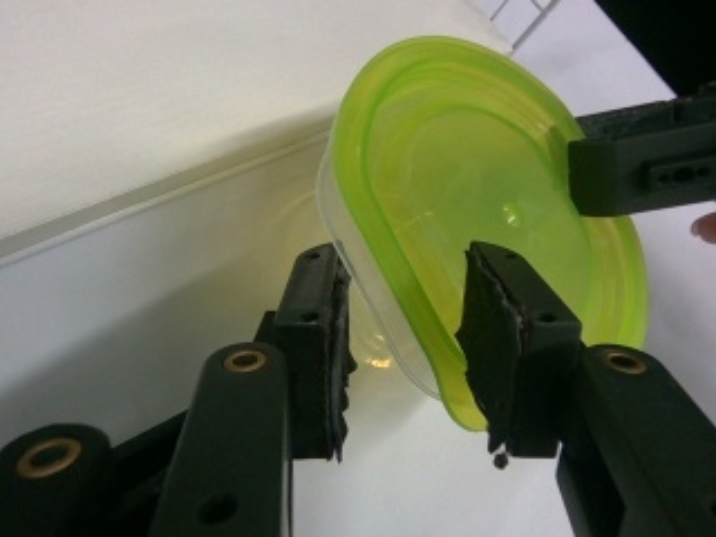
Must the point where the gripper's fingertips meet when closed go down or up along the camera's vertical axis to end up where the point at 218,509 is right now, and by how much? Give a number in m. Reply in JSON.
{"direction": "down", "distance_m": 0.017}

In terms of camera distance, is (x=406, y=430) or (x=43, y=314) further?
(x=406, y=430)

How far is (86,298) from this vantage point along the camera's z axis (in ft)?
0.423

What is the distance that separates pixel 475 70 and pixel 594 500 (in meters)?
0.114

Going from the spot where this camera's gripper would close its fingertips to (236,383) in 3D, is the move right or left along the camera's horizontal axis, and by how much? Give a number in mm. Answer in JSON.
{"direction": "left", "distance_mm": 27}

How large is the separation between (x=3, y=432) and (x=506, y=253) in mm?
117

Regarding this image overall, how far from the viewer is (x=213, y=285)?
0.147 meters

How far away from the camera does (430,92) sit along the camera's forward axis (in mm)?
130

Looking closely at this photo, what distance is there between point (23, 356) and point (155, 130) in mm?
72

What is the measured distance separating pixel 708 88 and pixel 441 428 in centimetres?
15.9

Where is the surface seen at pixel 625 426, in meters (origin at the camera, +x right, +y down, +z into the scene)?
(0.032, 0.019, 0.058)

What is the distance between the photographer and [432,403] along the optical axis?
16.3cm

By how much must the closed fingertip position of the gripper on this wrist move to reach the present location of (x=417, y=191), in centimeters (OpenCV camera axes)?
(0.4, -2.6, 0.4)

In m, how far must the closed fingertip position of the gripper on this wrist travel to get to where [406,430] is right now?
0.060

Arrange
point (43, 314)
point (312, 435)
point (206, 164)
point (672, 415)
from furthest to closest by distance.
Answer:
1. point (206, 164)
2. point (43, 314)
3. point (312, 435)
4. point (672, 415)

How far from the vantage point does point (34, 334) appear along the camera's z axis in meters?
0.120

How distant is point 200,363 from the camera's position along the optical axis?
13.5 cm

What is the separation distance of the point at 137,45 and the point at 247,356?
0.130 metres

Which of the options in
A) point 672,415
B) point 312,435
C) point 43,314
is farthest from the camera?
point 43,314

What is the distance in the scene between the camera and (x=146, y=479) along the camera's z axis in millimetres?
64

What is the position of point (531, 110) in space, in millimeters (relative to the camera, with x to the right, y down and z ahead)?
(54, -49, 150)

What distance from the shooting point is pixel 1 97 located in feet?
0.417

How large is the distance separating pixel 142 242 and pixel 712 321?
29.4 centimetres

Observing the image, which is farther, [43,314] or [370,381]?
[370,381]

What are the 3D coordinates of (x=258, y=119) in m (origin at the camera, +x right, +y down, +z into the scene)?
(-0.034, -0.051, 0.165)

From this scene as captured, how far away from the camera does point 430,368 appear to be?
0.090 m

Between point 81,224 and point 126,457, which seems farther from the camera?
point 81,224
